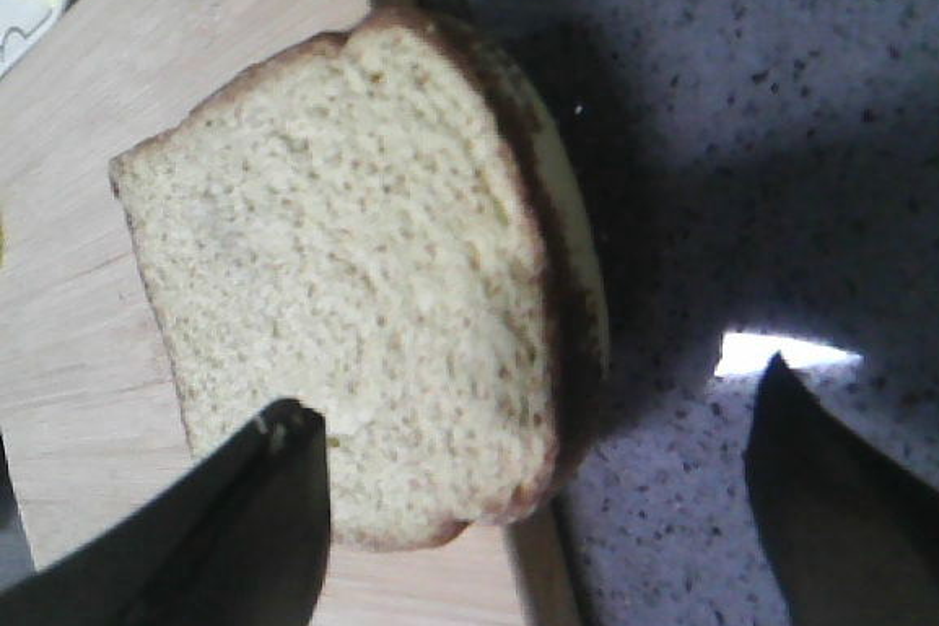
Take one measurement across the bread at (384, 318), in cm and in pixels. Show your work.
True size: about 11.0 cm
Edge pixels: (301, 43), (451, 540)
Apparent size = sqrt((451 - 301)^2 + (540 - 43)^2) = 519 px
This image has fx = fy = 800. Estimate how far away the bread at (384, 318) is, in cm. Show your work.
Distance = focal length * true size / apparent size = 800 * 11.0 / 519 = 17.0 cm
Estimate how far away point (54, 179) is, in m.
0.303
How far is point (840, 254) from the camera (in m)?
0.142
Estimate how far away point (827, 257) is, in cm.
14.4
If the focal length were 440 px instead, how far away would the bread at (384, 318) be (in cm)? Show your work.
Distance = focal length * true size / apparent size = 440 * 11.0 / 519 = 9.3 cm
